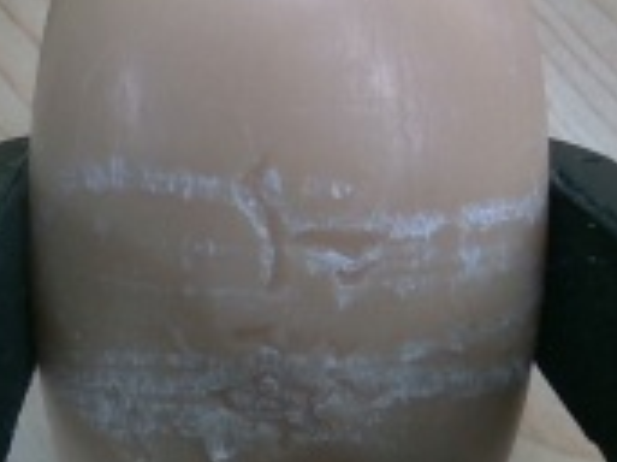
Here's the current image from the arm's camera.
Q1. How far into the scene is the beige soap bar at 290,207, counting from the camera? Use cm. Roughly is fine. Say it as you would aloud.
A1. seven centimetres

Q2. From where this photo was taken, how far away is point 517,117? Use cm. Roughly is fine. Say it as you would aloud.
A2. eight centimetres

Q3. Point 120,225 from point 290,88, distance? Use cm. Roughly is fine. Say it as you would aloud.
A3. two centimetres

Q4. Quick one: depth of point 290,88? Use cm. Roughly is fine. Say it as you would aloud.
A4. seven centimetres

